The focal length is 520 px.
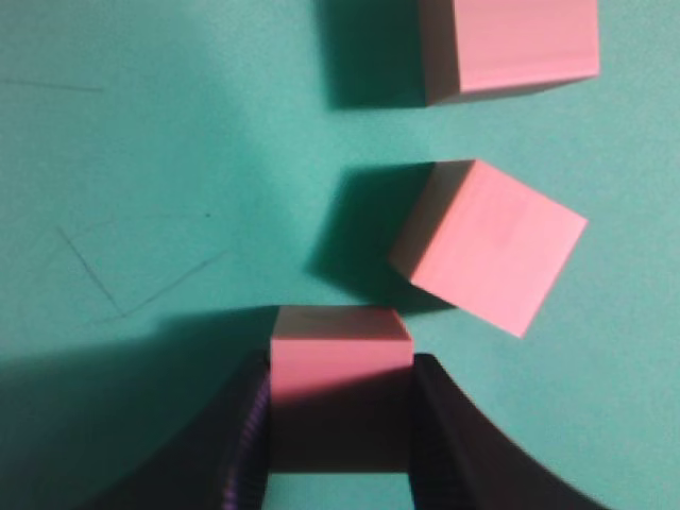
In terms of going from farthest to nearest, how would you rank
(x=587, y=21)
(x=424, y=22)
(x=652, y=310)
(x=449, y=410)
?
(x=652, y=310)
(x=424, y=22)
(x=587, y=21)
(x=449, y=410)

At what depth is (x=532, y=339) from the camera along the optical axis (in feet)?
0.493

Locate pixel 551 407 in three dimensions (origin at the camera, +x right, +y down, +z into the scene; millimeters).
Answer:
(61, 50, 153)

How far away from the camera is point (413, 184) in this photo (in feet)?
0.461

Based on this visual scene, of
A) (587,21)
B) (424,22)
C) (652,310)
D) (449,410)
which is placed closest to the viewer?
(449,410)

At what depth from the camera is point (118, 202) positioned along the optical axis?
0.443 ft

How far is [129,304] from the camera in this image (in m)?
0.139

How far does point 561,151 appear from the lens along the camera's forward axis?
0.144 m

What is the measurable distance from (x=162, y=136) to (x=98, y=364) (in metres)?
0.063

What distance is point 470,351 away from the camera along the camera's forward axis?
0.149 m

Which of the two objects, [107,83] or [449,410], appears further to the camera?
[107,83]

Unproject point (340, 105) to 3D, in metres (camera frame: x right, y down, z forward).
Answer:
(0.000, -0.034, 0.136)

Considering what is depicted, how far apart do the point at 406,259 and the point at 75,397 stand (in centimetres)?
9.6

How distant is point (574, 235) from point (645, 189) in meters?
0.048

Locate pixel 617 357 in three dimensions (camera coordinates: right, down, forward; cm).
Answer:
(8.0, 3.6, 15.3)

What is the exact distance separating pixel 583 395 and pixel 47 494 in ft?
0.504

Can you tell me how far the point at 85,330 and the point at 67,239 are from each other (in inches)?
0.97

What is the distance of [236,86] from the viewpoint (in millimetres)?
134

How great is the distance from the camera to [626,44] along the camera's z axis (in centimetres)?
14.2

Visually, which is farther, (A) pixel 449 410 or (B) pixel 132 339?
(B) pixel 132 339

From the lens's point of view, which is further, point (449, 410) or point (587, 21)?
point (587, 21)

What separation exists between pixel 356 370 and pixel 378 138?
62 millimetres

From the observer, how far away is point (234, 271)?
0.140 meters
